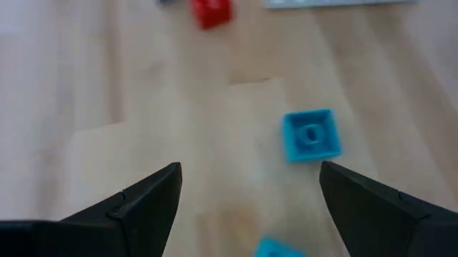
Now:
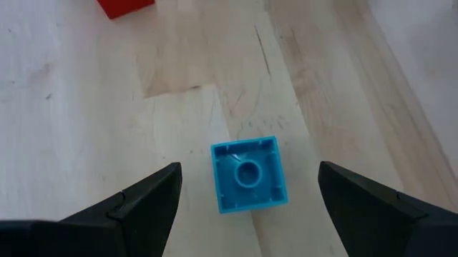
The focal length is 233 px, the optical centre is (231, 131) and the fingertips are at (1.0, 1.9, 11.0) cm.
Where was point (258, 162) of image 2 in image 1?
[318, 126]
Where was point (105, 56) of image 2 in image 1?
[200, 55]
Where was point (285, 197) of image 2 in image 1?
[339, 149]
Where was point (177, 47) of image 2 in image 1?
[250, 51]
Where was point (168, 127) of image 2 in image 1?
[247, 105]
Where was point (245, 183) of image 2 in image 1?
[309, 140]
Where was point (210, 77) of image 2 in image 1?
[276, 72]
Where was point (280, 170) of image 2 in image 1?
[335, 131]
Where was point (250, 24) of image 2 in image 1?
[305, 34]
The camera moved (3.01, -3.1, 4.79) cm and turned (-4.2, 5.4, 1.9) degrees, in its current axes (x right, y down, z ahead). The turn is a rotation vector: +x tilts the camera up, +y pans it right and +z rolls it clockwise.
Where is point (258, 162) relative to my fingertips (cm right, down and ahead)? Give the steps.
Same point in image 1: (318, 126)
Lens distortion: small
Without the rotation = (318, 126) rotated by (4.2, -5.4, -1.9) degrees = (294, 107)
Parallax in y = 107 - 162 = -55 px
Pixels from centre = 107 - 131 = -24 px
Depth = (focal length * move down - pixels from centre * move ahead) / parallax = (233 * (-3.1) - (-24) * 4.79) / (-55) = (-722.3 - (-114.96)) / (-55) = -607.34 / (-55) = 11.0 cm
Right of the camera = (x - centre x) * depth / focal length = (258 - 231) * 11.0 / 233 = 1.3 cm
Down from the camera = (y - centre y) * depth / focal length = (162 - 131) * 11.0 / 233 = 1.5 cm
Offset = (right, down, depth) - fingertips = (1.3, 1.5, 11.0) - (1.0, 1.9, 11.0) = (0.3, -0.4, 0.0) cm
Would closing now pinch that exact spot? yes
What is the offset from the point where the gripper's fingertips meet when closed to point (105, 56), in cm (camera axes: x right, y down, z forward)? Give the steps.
Same point in image 1: (200, 55)
Lens distortion: small
Without the rotation = (200, 55) rotated by (4.2, -5.4, -1.9) degrees = (173, 36)
Parallax in x = 173 - 105 = 68 px
Pixels from centre = 173 - 231 = -58 px
Depth = (focal length * move right - pixels from centre * move ahead) / parallax = (233 * 3.01 - (-58) * 4.79) / 68 = (701.33 - (-277.82)) / 68 = 979.15 / 68 = 14.4 cm
Right of the camera = (x - centre x) * depth / focal length = (105 - 231) * 14.4 / 233 = -7.8 cm
Down from the camera = (y - centre y) * depth / focal length = (56 - 131) * 14.4 / 233 = -4.6 cm
Offset = (right, down, depth) - fingertips = (-7.8, -4.6, 14.4) - (1.0, 1.9, 11.0) = (-8.8, -6.5, 3.4) cm
Would closing now pinch that exact spot? no
